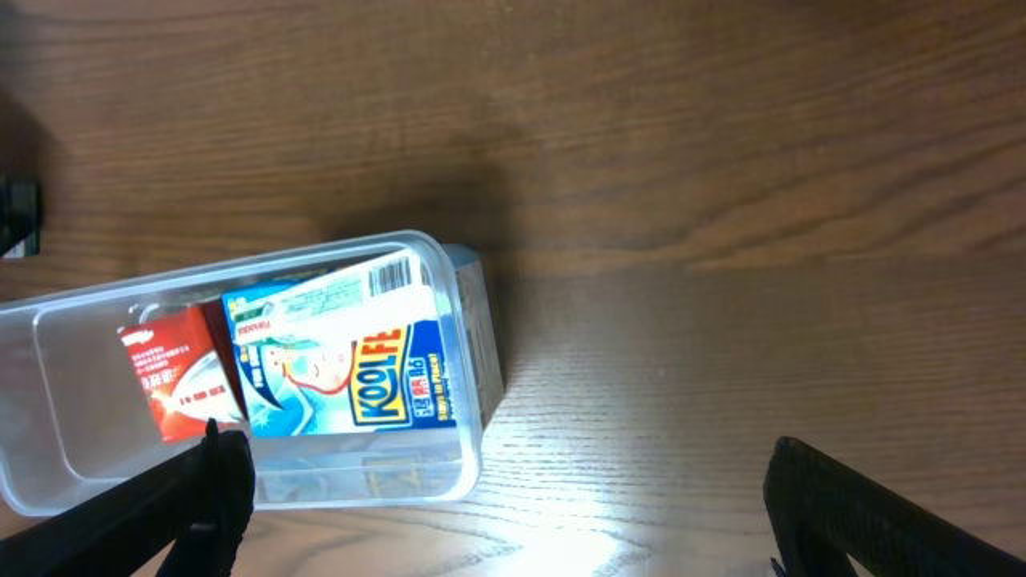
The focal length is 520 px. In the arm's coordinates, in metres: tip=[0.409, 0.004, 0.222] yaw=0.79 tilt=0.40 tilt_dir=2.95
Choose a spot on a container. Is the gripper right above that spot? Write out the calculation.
Container: pixel (80, 435)
Going straight down, the gripper lands at: (596, 306)
Gap right in the image ~ -0.348 m
Gap up in the image ~ -0.098 m
Image right, in the arm's axes = (cos(yaw), sin(yaw)) = (cos(0.79), sin(0.79)) = (0.704, 0.710)
Image up, in the arm's axes = (-sin(yaw), cos(yaw)) = (-0.710, 0.704)
Move = gap right * image right + gap up * image up = -0.348 * (0.704, 0.710) + (-0.098) * (-0.710, 0.704) = (-0.175, -0.316) m
Target = tip + move = (0.409, 0.004) + (-0.175, -0.316) = (0.234, -0.312) m
Length of the move = sqrt((-0.175)**2 + (-0.316)**2) = 0.361 m
Lined up (within 0.02 m)? 0.361 >= 0.02, so no
